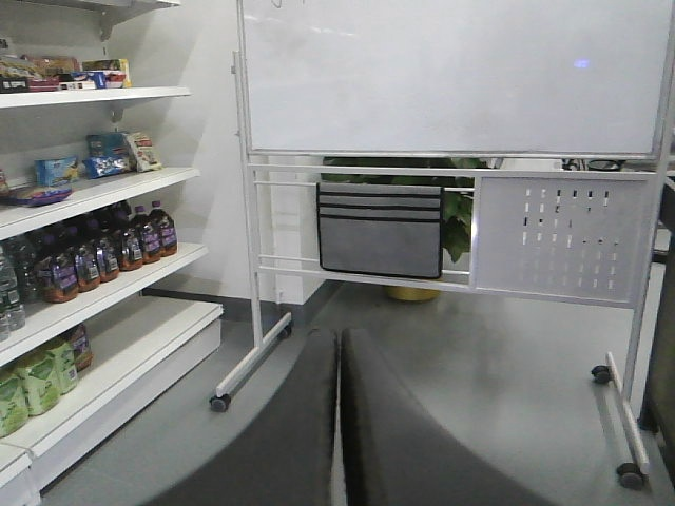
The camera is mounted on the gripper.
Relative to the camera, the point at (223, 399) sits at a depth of 1.53 meters.
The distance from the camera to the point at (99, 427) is 1.42 meters.
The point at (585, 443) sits 1.50 meters from the camera.
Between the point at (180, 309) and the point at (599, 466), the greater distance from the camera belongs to the point at (180, 309).
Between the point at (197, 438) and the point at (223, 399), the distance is 0.14 meters.
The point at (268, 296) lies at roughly 1.98 meters from the camera.
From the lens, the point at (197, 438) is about 1.42 meters away.
